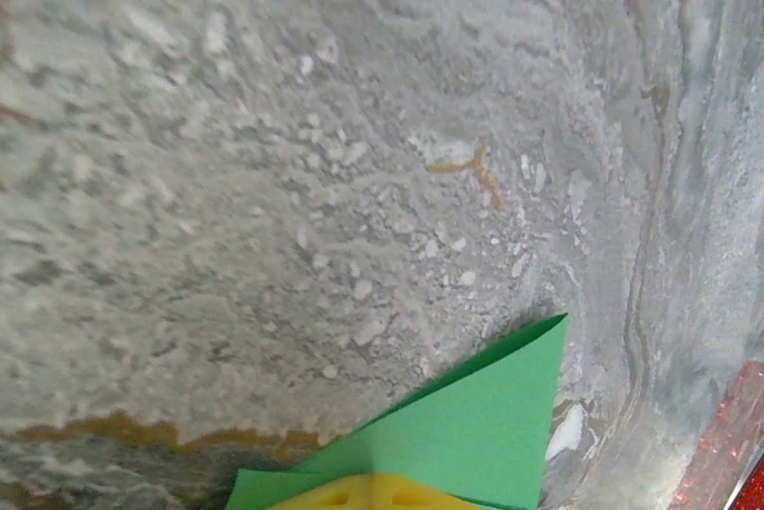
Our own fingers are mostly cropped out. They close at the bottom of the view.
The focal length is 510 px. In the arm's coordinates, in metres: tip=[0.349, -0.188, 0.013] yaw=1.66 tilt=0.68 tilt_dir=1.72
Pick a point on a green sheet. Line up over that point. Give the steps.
Green sheet: at (470, 435)
Where the gripper would land: (360, 497)
Offset right in the picture ≈ 0.028 m
Offset up in the picture ≈ 0.002 m
Picture right, in the arm's axes = (cos(yaw), sin(yaw)) = (cos(1.66), sin(1.66)) = (-0.089, 0.996)
Picture up, in the arm's axes = (-sin(yaw), cos(yaw)) = (-0.996, -0.089)
Move = offset right × picture right + offset up × picture up = 0.028 × (-0.089, 0.996) + 0.002 × (-0.996, -0.089) = (-0.004, 0.028) m
Target = tip + move = (0.349, -0.188) + (-0.004, 0.028) = (0.345, -0.160) m
Distance to move = √((-0.004)² + 0.028²) = 0.028 m
Already lined up (within 0.02 m)? 0.028 ≥ 0.02, so no
